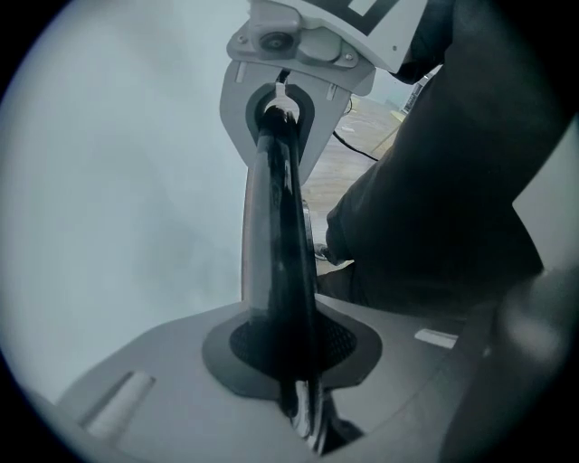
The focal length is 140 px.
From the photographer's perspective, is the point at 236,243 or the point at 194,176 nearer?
the point at 194,176

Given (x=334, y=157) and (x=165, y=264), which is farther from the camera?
(x=334, y=157)

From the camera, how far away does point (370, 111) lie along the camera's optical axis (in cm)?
262.1

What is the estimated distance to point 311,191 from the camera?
1.31 metres

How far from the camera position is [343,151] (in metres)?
1.69

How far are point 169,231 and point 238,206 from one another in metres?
0.68

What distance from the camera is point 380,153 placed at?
1716 mm

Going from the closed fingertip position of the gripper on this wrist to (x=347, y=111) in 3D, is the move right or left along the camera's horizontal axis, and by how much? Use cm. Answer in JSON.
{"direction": "right", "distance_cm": 131.8}

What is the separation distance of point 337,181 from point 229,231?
1.22 metres

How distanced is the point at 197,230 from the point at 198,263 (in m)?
0.12

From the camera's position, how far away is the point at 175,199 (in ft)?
1.08

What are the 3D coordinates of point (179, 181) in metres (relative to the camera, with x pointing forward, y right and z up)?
(0.347, -0.337, 0.145)

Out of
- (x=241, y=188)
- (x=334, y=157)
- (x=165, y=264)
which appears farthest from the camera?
(x=334, y=157)

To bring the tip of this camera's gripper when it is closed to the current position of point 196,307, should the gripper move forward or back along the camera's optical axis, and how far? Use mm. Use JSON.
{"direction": "forward", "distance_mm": 264}

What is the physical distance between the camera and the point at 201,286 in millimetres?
428

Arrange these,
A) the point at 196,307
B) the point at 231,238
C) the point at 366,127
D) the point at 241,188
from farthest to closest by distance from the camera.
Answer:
1. the point at 366,127
2. the point at 241,188
3. the point at 231,238
4. the point at 196,307

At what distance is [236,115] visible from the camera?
0.265 feet

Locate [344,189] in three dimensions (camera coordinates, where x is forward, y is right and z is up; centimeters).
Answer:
(136.3, 59.3, 41.1)

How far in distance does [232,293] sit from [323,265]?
694 mm

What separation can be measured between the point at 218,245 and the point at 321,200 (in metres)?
0.99

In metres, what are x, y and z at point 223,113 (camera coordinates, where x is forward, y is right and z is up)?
(0.078, -0.048, 0.085)

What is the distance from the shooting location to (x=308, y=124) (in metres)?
0.09

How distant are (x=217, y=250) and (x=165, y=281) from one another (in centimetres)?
33.5

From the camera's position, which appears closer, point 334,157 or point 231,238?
point 231,238

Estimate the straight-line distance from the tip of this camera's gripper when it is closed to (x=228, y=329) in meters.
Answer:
0.06

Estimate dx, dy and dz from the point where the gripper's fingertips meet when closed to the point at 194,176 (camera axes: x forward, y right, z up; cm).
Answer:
(31.7, -35.2, 24.2)

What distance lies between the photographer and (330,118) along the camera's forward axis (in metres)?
0.09
